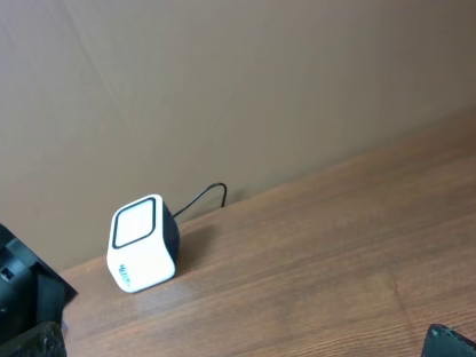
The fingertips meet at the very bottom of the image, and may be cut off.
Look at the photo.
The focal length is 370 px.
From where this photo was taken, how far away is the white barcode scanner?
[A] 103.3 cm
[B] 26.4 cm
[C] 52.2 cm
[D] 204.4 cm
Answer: C
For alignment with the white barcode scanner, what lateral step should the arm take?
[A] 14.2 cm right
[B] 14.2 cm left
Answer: B
